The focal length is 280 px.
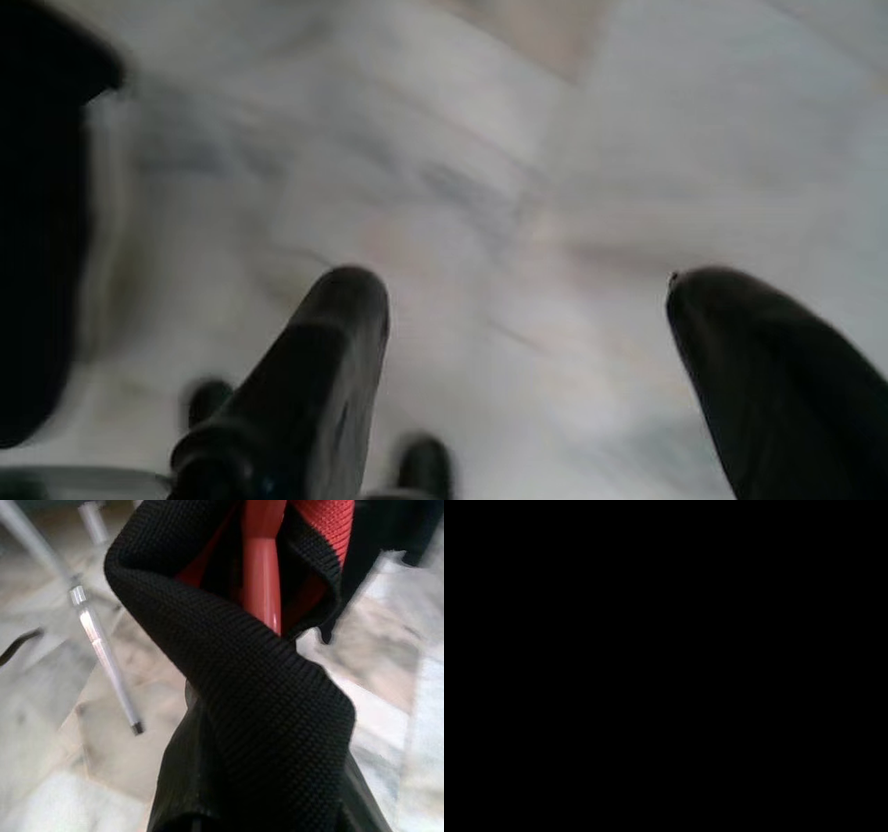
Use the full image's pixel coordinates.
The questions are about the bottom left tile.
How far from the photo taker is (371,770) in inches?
27.89

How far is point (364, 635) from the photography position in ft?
2.994

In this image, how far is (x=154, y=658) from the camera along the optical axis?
0.859 metres

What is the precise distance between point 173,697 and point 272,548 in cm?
75.1

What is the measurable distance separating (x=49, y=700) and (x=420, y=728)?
103.8cm

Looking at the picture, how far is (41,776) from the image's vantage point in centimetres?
69.7

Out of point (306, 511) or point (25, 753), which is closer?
point (306, 511)

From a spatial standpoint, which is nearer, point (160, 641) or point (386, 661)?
point (160, 641)

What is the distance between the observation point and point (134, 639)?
89.3 centimetres

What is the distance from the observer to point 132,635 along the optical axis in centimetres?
90.0

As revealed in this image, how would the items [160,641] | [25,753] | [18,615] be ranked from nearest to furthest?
[160,641] < [25,753] < [18,615]

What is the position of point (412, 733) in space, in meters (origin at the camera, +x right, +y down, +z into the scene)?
(0.522, 0.185, 0.762)

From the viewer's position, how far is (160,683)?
32.23 inches

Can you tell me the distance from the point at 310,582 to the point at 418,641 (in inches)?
40.85

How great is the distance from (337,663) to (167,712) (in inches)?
20.80

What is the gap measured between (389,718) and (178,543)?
2.891 ft

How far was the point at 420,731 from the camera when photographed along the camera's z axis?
765mm

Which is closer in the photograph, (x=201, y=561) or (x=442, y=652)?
(x=201, y=561)

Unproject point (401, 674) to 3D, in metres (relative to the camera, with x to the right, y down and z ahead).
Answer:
(0.549, 0.028, 0.848)

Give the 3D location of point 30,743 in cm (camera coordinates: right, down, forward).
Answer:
(-50.4, 20.5, 73.9)

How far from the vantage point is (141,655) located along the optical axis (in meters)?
0.863

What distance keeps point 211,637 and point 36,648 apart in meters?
1.001

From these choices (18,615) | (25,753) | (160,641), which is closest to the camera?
(160,641)
